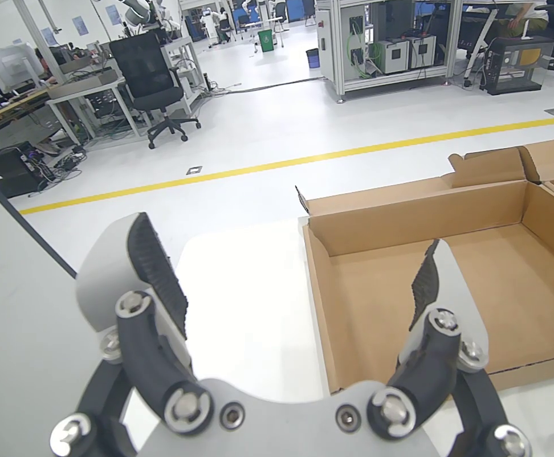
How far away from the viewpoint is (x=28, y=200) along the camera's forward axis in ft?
8.935

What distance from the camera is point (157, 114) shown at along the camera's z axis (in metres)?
3.496

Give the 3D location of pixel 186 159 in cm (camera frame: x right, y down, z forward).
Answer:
(-88.1, -67.1, 266.2)

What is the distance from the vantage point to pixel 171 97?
115.96 inches

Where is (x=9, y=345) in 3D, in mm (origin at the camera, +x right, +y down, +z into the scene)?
(-396, 172, 388)

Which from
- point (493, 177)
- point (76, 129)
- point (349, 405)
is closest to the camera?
point (349, 405)

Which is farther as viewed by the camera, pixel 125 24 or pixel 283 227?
pixel 125 24

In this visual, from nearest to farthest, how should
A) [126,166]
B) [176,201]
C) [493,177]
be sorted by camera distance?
[493,177] → [176,201] → [126,166]

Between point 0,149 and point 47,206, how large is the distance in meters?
1.120

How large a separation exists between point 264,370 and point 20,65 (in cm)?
499.9

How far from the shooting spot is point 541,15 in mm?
2225

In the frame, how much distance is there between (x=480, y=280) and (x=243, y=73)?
5.108 metres

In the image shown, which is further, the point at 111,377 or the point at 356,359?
the point at 356,359

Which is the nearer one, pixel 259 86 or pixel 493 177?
pixel 493 177

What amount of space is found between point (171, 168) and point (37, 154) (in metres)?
1.652

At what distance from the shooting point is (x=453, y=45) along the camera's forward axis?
2.652 m

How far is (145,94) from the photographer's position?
2.964 meters

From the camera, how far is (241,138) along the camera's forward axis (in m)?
2.736

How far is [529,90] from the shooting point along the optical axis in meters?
2.356

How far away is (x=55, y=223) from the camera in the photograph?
2.243 meters

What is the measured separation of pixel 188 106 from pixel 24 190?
2.013m

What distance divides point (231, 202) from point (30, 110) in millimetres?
3169

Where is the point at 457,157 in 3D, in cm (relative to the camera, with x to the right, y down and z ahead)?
(37.7, -14.8, 54.0)
